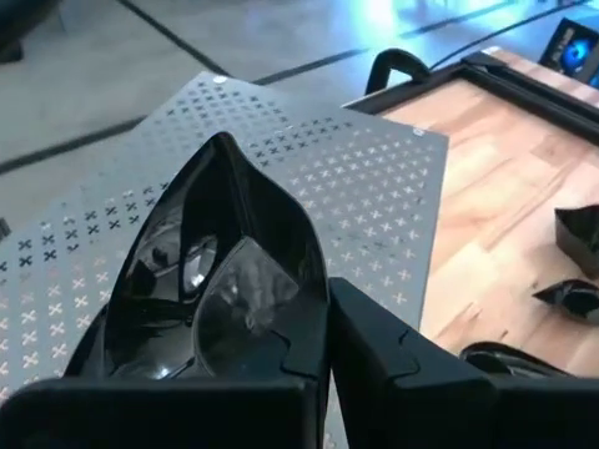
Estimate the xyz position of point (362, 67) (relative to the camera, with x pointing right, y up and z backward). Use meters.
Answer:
(0.415, 1.037, -2.690)

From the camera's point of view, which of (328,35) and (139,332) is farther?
(328,35)

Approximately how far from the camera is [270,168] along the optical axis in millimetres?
272

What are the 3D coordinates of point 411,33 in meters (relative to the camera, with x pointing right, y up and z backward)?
(0.872, 1.500, -3.179)

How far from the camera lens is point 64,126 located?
191.4 centimetres

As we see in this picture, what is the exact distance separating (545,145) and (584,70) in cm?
146.2

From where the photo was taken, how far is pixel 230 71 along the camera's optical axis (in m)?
2.46

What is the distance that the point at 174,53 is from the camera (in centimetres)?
254.3

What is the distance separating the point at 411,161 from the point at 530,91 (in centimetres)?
52.1

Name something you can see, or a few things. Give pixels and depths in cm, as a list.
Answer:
- glossy black leaf-shaped mini plate (216,267): 12.4 cm

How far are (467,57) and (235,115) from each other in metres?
0.58

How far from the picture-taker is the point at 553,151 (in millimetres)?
575

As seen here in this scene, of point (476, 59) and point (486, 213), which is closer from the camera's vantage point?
point (486, 213)

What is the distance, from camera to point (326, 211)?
0.25 meters

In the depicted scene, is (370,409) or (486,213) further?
(486,213)

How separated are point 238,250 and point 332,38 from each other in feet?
10.46

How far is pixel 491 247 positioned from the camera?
0.43 metres

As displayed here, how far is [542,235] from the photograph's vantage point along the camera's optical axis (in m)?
0.45
